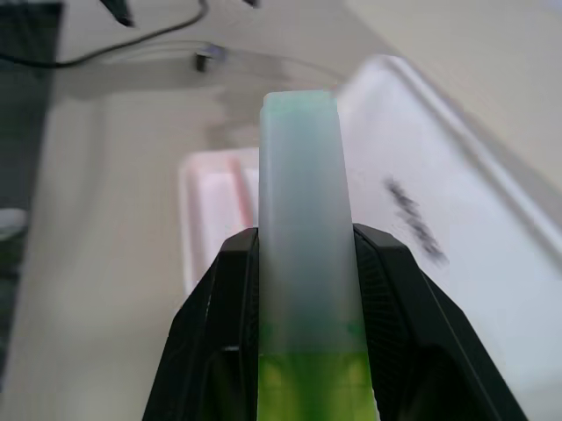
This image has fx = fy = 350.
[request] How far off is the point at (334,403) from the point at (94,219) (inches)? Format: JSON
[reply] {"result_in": 8.5}
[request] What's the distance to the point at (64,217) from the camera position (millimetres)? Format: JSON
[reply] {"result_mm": 235}
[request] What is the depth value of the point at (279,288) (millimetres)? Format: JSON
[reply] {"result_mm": 81}
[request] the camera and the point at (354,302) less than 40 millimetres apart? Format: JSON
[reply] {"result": false}
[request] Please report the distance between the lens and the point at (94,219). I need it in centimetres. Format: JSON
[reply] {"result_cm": 23.4}
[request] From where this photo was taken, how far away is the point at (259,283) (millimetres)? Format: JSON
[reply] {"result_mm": 83}
